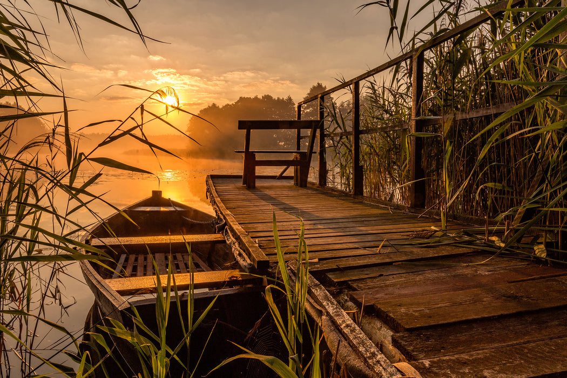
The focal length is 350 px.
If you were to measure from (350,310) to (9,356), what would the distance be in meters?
5.59

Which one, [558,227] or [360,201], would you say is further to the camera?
[360,201]

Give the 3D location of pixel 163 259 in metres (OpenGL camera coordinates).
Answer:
(-1.57, -0.92, -4.57)

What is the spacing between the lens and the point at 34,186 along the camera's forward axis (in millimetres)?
1128

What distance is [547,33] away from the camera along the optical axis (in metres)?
1.13

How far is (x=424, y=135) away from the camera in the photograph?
7.05ft

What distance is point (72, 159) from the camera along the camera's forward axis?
48.1 inches

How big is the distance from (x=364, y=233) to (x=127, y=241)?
6.82 feet

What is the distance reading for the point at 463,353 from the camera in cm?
107

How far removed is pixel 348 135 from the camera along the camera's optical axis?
16.4 feet

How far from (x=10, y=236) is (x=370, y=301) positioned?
1.23 metres

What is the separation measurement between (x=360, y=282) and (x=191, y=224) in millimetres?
5022

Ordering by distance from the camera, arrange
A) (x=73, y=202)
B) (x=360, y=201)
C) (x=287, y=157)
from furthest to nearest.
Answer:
(x=287, y=157), (x=73, y=202), (x=360, y=201)

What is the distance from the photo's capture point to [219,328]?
206 cm

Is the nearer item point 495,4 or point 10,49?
point 10,49

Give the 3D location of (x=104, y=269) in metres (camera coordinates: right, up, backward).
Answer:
(-1.89, -0.85, -3.69)

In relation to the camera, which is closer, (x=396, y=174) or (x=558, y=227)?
(x=558, y=227)

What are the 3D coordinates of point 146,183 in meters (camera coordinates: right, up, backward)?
(-8.77, 0.36, -22.36)

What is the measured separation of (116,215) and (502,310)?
5.71 m

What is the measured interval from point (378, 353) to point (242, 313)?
3.68 feet

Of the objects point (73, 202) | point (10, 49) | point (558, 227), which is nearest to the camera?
point (10, 49)

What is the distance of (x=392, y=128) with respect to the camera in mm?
3770

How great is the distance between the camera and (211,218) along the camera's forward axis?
611cm
